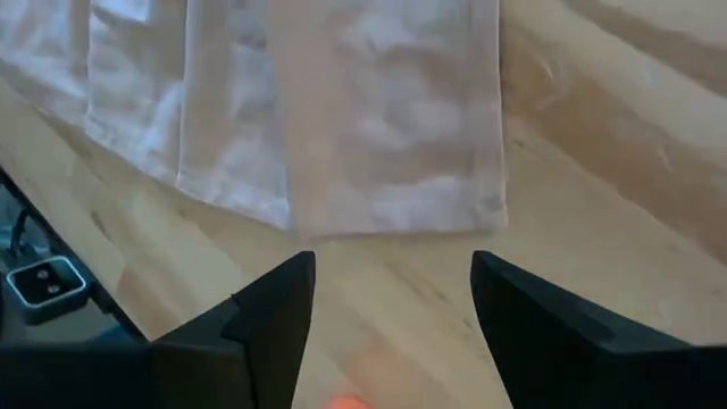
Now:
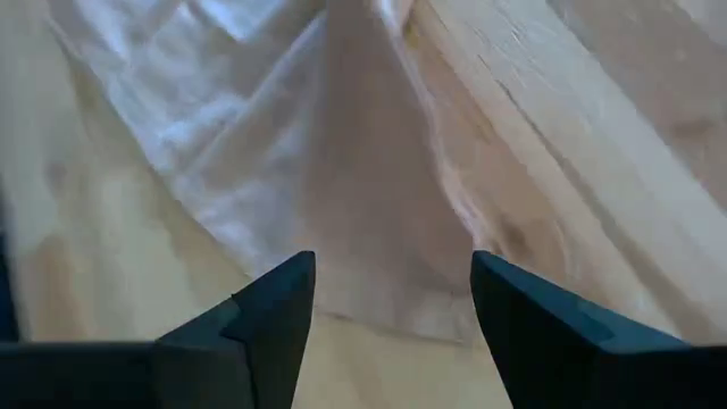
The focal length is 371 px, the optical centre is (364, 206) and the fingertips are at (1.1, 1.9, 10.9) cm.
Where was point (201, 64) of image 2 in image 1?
[136, 65]
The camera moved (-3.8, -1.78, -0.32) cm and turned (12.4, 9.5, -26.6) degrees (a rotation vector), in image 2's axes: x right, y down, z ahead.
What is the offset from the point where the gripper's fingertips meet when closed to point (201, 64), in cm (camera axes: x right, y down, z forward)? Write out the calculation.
Same point in image 1: (136, 65)
Lens distortion: small
With the camera's turn undone = (136, 65) rotated by (-12.4, -9.5, 26.6) degrees = (144, 39)
Shift in x = 144 - 201 = -57 px
Pixels from centre = 144 - 364 = -220 px
Depth = (focal length · move right - pixels from centre · move ahead) / shift = (371 · (-3.8) - (-220) · (-0.32)) / (-57) = (-1409.8 - 70.4) / (-57) = -1480.2 / (-57) = 26.0 cm
Right of the camera ≈ -11.5 cm
Down from the camera ≈ -10.1 cm
From the fingertips = (right, down, depth) - fingertips = (-11.5, -10.1, 26.0) - (1.1, 1.9, 10.9) = (-12.6, -12.0, 15.1) cm
Between the fingers? no
